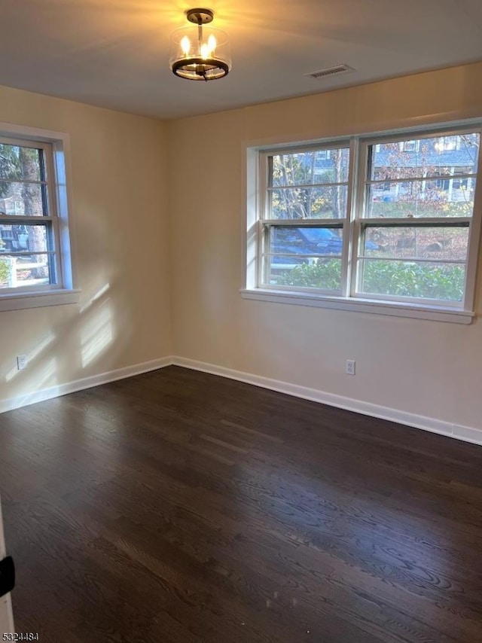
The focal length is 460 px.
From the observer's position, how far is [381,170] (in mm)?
3596

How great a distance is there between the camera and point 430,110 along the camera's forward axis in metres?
3.18

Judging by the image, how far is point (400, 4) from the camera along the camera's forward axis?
2.16 m

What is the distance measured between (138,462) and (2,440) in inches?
42.2

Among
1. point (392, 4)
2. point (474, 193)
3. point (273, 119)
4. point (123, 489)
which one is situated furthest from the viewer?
point (273, 119)

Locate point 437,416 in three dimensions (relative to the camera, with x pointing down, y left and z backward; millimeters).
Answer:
(715, -1473, -3434)

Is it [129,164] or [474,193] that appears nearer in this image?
[474,193]

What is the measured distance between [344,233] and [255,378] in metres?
1.62

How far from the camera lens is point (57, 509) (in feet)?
8.03

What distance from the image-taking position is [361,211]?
3.71 meters

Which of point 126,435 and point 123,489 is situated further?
point 126,435

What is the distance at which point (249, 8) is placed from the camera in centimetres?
223

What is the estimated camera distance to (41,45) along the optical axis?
2689 millimetres

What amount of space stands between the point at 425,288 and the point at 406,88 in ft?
4.75

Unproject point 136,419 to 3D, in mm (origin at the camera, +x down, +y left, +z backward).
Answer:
(778, 826, -3621)

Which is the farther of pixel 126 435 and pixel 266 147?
pixel 266 147

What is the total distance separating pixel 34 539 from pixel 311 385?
8.35ft

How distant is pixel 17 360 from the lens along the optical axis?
3838 mm

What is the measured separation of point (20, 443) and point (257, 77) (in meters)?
3.06

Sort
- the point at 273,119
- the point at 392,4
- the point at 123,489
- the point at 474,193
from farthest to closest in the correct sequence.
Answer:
the point at 273,119
the point at 474,193
the point at 123,489
the point at 392,4

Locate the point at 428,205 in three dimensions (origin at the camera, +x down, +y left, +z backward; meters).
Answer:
(-0.86, -1.40, -3.40)

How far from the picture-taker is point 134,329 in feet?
15.7

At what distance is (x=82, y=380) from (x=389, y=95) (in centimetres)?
354
